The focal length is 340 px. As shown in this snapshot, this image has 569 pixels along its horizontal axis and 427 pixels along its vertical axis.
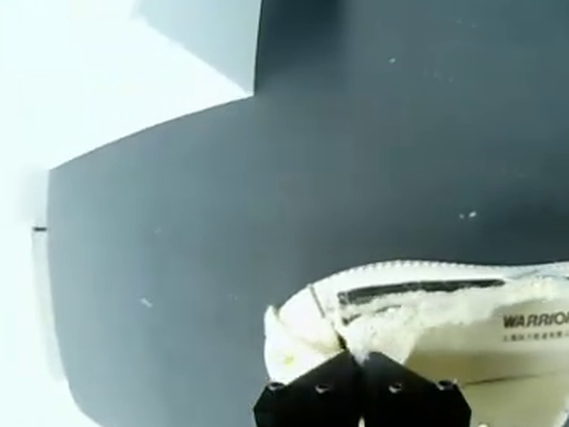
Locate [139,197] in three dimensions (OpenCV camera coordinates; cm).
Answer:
(-15.2, -1.8, 33.0)

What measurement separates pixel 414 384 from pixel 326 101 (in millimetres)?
217

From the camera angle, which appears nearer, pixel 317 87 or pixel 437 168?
pixel 437 168

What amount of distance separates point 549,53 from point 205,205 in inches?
12.17

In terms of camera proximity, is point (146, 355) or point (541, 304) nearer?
point (541, 304)

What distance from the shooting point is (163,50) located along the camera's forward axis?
18.7 centimetres

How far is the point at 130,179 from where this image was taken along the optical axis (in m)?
0.339

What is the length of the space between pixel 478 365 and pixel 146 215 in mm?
315

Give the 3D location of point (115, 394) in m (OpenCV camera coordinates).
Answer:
(-0.235, 0.224, 0.358)

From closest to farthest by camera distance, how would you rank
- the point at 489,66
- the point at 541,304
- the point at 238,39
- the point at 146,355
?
the point at 541,304
the point at 489,66
the point at 238,39
the point at 146,355

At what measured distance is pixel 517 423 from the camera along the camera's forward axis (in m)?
0.114

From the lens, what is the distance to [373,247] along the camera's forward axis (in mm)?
229

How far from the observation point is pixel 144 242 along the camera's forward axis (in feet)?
1.066

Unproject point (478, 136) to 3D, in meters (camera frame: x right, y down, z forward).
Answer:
(0.131, -0.056, 0.201)

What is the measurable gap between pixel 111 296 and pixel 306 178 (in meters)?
0.271

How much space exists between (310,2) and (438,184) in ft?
0.649

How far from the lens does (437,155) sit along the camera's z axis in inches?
8.39

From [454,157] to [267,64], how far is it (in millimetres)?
173

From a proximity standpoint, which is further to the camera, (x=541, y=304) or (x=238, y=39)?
(x=238, y=39)

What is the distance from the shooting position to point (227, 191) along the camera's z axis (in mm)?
282

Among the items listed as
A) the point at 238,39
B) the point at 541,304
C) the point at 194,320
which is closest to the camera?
the point at 541,304

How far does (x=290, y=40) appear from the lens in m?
0.267

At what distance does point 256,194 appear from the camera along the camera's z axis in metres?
0.270
